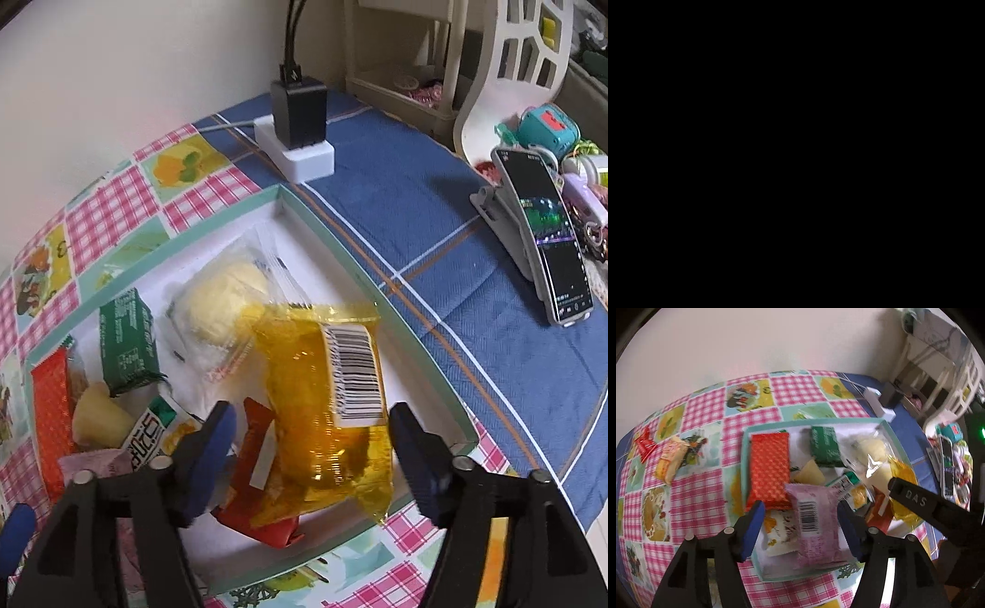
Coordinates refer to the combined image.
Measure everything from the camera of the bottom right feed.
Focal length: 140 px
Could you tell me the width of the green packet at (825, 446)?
4.7 centimeters

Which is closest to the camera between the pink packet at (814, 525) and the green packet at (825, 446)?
The pink packet

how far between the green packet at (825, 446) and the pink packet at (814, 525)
12.4 centimeters

